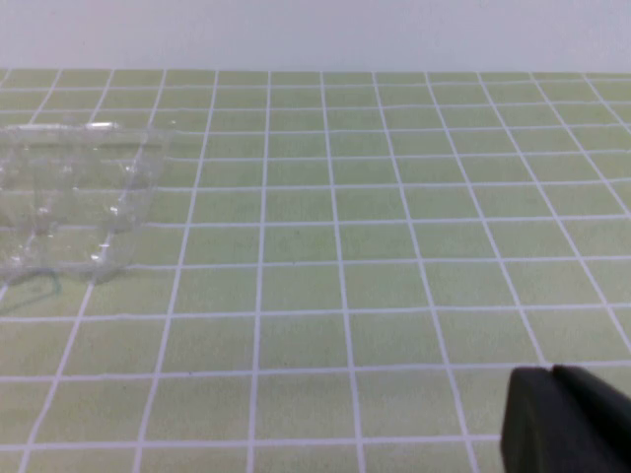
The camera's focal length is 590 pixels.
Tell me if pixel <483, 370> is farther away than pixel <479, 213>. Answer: No.
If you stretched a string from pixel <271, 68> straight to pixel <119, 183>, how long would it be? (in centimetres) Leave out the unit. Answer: 21.0
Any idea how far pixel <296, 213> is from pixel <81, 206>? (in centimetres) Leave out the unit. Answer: 14.4
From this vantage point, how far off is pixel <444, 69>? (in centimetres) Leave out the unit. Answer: 56.0
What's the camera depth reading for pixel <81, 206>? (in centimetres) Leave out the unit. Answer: 39.9
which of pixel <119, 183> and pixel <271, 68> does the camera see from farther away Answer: pixel <271, 68>
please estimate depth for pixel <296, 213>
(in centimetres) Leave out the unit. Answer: 39.7
